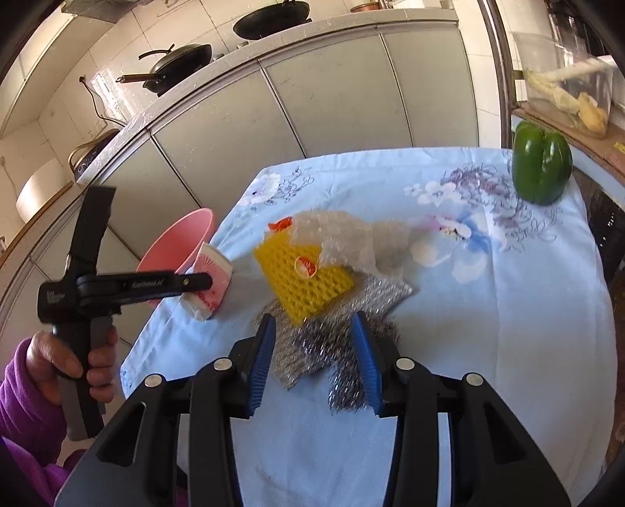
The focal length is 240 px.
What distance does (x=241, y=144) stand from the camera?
0.66 m

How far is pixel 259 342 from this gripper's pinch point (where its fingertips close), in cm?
4.2

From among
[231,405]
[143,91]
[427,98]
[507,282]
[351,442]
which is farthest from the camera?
[143,91]

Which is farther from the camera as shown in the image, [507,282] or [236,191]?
[236,191]

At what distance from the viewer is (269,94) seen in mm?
579

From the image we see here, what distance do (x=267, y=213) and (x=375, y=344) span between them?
0.29 meters

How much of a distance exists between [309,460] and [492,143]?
1.16m

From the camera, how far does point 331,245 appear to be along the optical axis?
6.91 inches

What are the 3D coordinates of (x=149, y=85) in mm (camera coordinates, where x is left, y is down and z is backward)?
(649, -680, -594)

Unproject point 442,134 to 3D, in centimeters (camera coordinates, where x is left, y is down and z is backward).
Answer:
(-51.2, -49.1, -76.5)

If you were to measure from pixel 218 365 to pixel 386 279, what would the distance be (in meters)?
0.15

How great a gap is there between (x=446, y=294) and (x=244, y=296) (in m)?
0.20

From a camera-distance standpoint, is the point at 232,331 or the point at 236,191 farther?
the point at 236,191

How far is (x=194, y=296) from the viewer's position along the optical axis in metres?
0.22

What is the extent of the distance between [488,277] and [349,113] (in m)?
0.70

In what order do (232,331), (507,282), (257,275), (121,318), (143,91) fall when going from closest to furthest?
(507,282) < (232,331) < (257,275) < (121,318) < (143,91)

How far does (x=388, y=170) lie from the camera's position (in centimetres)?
29.8

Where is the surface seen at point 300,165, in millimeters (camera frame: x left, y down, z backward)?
(24, -158, -394)

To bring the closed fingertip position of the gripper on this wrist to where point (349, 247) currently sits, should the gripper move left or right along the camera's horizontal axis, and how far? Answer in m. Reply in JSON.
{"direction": "right", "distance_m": 0.025}

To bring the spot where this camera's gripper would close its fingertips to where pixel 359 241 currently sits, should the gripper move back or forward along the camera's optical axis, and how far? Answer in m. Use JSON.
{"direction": "forward", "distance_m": 0.045}

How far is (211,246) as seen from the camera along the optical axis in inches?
9.57

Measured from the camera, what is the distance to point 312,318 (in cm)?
17.9

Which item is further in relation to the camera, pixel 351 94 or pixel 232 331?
pixel 351 94

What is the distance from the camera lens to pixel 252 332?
8.45 inches

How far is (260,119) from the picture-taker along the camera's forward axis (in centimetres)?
62.4

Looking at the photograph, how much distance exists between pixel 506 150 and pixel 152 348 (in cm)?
53.9

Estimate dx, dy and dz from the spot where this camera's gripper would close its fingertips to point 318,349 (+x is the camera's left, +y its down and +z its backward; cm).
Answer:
(-0.2, 2.9, -3.2)
